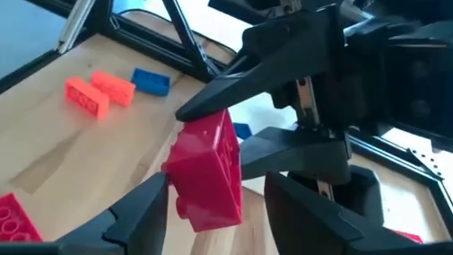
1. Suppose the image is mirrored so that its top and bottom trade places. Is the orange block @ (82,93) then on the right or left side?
Left.
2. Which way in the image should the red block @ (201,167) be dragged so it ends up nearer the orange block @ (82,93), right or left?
Left.
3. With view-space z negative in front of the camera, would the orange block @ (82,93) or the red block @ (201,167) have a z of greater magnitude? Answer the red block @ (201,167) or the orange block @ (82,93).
The orange block.
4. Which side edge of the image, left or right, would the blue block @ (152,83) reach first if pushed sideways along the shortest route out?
Left.
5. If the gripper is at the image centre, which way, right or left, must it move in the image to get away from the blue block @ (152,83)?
Right.
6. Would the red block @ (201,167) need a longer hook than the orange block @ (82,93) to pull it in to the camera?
No.
